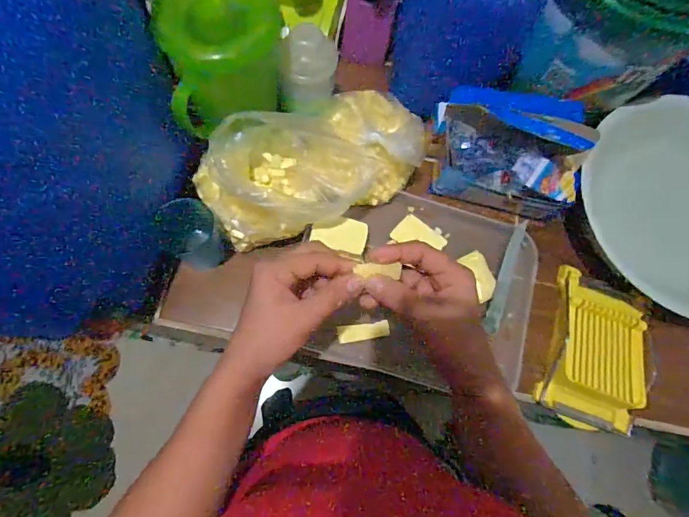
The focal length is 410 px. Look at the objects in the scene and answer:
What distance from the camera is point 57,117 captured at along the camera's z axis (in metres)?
0.354

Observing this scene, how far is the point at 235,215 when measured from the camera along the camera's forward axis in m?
0.473

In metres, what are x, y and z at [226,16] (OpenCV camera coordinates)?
(-0.126, -0.258, 0.437)

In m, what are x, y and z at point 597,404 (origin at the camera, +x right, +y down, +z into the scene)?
(0.321, 0.185, 0.519)

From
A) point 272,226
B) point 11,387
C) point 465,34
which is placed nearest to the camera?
point 11,387

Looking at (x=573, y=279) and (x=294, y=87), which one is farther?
(x=573, y=279)

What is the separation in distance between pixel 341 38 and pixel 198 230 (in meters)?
0.352

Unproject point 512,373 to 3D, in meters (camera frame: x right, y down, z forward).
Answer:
(0.213, 0.145, 0.518)

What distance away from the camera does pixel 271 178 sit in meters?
0.505

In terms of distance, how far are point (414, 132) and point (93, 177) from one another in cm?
34.8

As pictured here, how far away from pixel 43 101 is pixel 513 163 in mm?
499

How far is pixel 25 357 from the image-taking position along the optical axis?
336 millimetres

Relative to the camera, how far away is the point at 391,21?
574 millimetres

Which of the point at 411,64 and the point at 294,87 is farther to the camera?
the point at 411,64

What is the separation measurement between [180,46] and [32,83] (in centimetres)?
14.6

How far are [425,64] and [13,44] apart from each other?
1.566 ft

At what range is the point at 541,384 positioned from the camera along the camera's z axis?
52.3 centimetres

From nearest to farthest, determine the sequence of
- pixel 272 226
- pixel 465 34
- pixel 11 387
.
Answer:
1. pixel 11 387
2. pixel 272 226
3. pixel 465 34

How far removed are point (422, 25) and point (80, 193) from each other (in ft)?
1.570

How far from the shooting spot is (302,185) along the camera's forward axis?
0.521 m

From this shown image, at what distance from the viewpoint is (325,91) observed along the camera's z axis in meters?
0.521

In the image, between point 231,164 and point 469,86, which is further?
point 469,86

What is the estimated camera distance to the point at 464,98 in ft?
1.902
